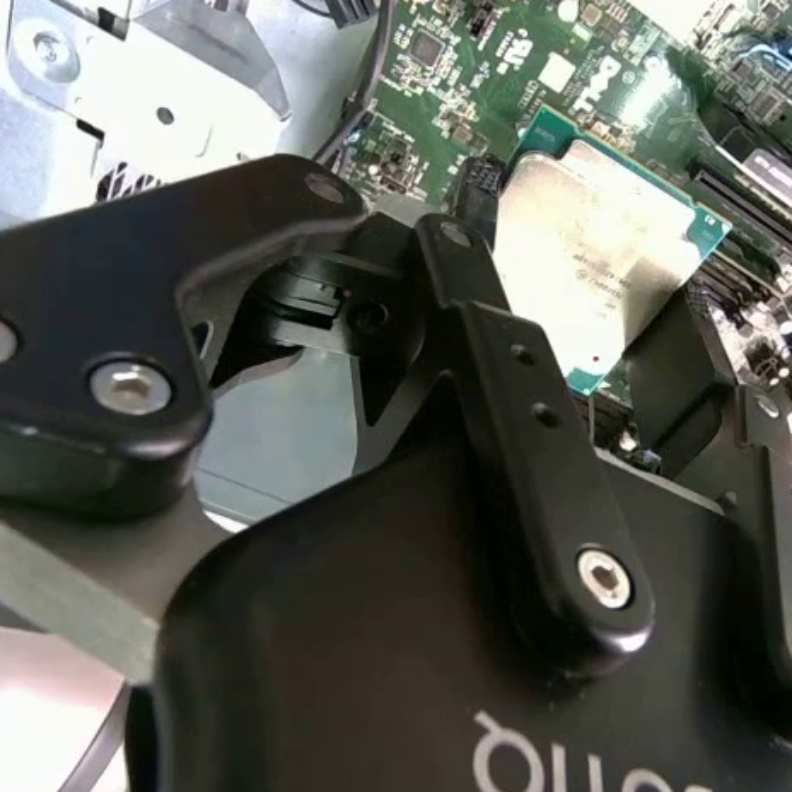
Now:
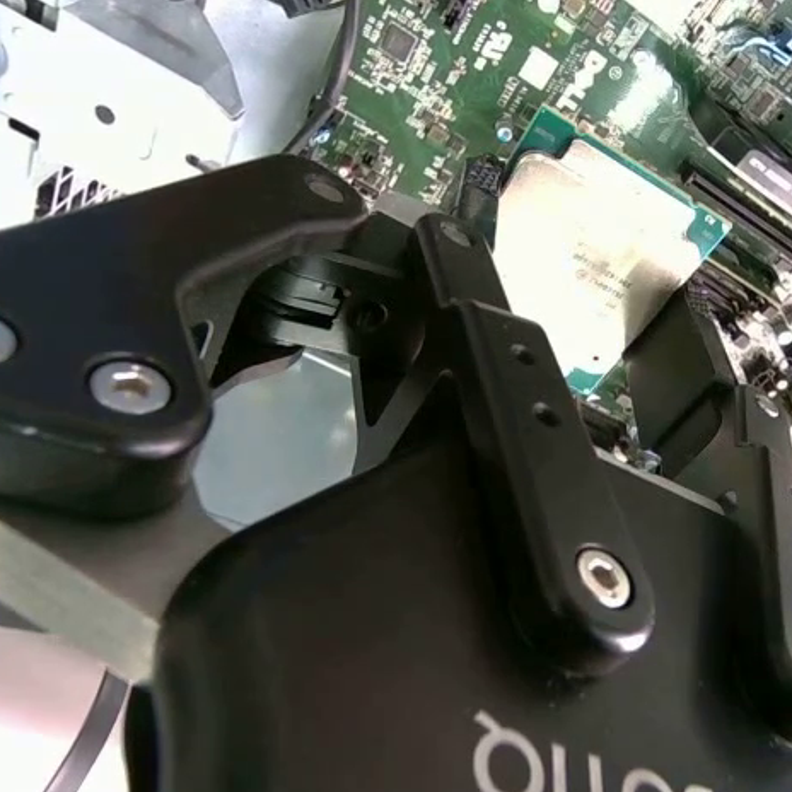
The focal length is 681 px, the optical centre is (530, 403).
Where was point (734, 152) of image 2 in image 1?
[741, 151]
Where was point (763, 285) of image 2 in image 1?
[766, 277]
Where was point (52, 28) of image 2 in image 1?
[121, 37]
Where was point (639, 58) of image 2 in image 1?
[650, 63]
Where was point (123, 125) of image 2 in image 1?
[181, 125]
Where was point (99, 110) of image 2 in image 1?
[160, 111]
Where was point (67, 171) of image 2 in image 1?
[121, 168]
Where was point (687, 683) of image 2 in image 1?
on the gripper
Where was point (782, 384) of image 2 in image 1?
[784, 372]
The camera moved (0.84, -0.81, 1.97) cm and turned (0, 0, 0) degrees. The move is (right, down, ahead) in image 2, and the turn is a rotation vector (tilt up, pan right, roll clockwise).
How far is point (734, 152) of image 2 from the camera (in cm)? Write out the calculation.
Same point in image 1: (741, 151)
Lens distortion: small
With the camera's turn undone = (741, 151) rotated by (0, 0, 0) degrees = (741, 151)
Disparity in x = 741 − 734 = 7 px, too small to triangulate
Depth ≈ 23.2 cm
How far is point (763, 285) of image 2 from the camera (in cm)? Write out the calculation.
Same point in image 1: (766, 277)
Lens distortion: small
With the camera's turn undone = (766, 277) rotated by (0, 0, 0) degrees = (766, 277)
Disparity in y = 277 − 285 = -8 px, too small to triangulate
Depth ≈ 34.2 cm
